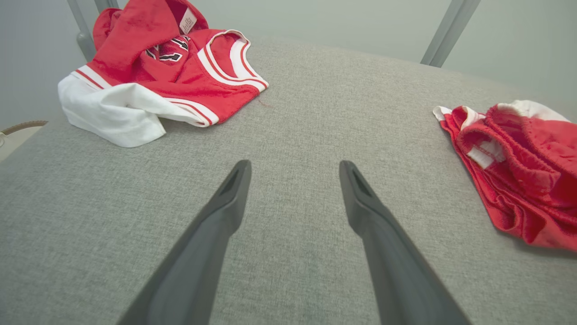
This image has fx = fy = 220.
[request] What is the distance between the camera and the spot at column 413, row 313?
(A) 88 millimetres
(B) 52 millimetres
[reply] B
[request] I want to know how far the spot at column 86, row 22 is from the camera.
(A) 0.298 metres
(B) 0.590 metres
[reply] B
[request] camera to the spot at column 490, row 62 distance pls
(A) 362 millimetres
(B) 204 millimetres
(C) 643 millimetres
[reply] C
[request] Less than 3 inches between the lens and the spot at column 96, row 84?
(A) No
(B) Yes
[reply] A
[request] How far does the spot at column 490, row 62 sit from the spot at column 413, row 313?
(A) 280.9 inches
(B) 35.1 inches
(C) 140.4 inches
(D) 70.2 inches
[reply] B
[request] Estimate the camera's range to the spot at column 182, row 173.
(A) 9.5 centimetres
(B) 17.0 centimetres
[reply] B
